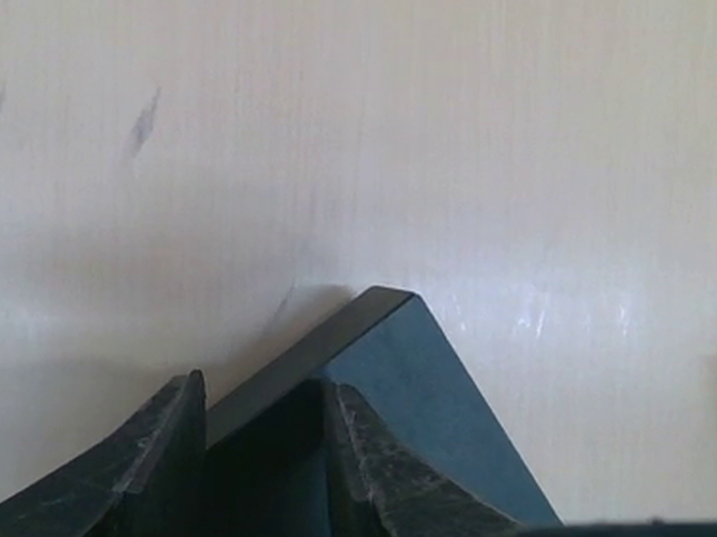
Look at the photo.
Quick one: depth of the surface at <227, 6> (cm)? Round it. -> Roughly 18 cm.
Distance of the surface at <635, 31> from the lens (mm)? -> Around 217 mm.
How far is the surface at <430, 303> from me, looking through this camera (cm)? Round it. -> I'd say 19 cm.
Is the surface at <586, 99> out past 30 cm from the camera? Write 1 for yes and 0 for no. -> 0
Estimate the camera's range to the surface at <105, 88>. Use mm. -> I'd say 172 mm.
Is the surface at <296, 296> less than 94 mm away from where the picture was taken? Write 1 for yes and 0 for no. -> 0
